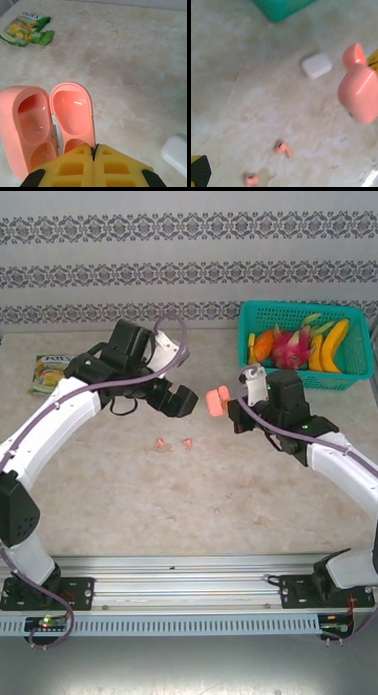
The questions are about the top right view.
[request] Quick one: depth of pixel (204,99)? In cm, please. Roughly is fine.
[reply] 34cm
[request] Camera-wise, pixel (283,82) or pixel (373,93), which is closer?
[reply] Pixel (373,93)
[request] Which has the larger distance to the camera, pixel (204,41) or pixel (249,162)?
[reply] Pixel (204,41)
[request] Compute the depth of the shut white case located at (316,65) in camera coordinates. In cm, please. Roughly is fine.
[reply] 36cm
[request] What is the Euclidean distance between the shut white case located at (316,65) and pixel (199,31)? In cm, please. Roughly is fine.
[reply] 25cm
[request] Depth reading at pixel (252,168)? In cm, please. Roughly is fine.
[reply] 30cm
